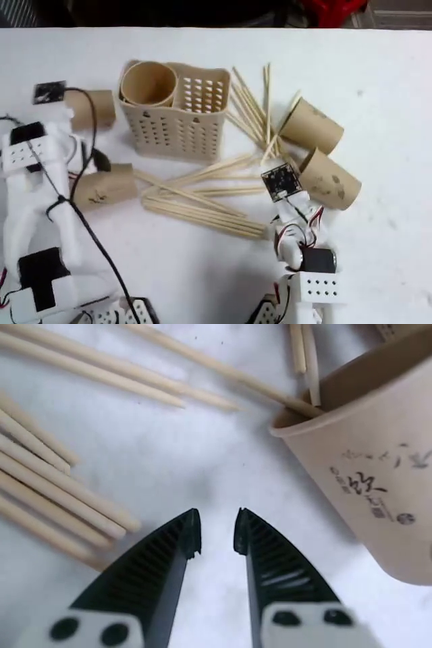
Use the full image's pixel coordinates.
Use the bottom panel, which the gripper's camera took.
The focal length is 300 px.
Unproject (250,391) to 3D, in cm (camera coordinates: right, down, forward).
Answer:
(1.5, -5.1, 16.4)

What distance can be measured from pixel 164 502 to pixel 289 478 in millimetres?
69

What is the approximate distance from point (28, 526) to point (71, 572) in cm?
2.7

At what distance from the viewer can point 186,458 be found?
15.4 centimetres

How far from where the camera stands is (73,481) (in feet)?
0.444

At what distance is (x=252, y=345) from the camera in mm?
165

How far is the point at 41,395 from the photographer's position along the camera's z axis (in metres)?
0.137

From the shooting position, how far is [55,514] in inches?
5.23

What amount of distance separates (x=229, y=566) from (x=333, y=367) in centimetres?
12.9

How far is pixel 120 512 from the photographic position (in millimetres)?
140

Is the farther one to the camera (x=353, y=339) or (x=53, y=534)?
(x=353, y=339)

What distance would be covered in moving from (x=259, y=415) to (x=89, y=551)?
108 millimetres

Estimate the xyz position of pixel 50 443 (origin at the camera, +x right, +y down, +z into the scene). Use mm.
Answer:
(-76, -19, 135)

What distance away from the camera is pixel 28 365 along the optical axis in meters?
0.135

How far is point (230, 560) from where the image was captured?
0.511 feet

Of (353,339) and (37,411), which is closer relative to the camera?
(37,411)

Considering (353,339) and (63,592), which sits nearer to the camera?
(63,592)

